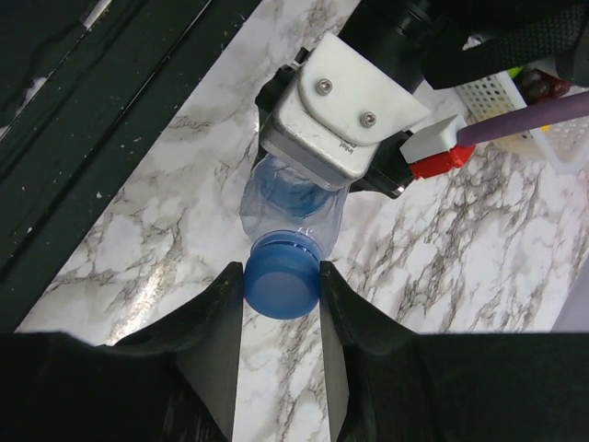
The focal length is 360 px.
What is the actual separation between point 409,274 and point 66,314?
40.4cm

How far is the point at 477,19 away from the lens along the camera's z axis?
6.34 inches

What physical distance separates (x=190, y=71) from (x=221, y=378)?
336 millimetres

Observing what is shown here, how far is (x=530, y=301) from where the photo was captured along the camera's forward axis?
0.610m

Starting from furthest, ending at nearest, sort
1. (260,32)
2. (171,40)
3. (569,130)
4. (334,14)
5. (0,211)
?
(569,130), (334,14), (260,32), (171,40), (0,211)

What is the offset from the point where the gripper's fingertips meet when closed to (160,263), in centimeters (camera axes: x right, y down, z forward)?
(-13.2, 2.2, 21.7)

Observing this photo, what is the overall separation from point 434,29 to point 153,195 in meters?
0.285

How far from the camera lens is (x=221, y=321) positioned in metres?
0.104

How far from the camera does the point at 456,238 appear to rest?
52.5cm

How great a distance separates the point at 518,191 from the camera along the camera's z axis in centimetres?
56.9

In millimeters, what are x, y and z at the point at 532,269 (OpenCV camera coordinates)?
(397, 78, 603)

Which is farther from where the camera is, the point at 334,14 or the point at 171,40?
the point at 334,14

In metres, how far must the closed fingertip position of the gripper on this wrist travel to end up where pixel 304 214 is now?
0.044

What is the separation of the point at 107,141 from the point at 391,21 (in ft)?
0.920

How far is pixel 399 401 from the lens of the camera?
50 mm

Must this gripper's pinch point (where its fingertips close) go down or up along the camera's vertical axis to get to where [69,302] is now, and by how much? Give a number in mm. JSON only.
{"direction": "down", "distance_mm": 55}

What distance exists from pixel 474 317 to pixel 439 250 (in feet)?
0.449

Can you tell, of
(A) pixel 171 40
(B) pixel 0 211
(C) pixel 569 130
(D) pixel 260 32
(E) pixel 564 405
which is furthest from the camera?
(C) pixel 569 130

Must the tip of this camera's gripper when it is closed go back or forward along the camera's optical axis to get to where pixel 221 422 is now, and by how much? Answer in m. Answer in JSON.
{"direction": "back", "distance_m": 0.045}

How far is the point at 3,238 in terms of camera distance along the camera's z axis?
0.313 m

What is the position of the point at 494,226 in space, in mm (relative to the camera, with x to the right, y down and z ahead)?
(306, 5, 555)

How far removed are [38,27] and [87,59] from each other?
4.1 cm

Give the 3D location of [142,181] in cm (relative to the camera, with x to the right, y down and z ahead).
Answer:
(-15.1, -4.0, 35.1)

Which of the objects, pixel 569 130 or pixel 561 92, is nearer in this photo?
pixel 561 92

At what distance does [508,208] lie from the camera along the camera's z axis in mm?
563

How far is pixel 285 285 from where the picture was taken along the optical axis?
0.468 ft

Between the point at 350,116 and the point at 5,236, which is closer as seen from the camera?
the point at 350,116
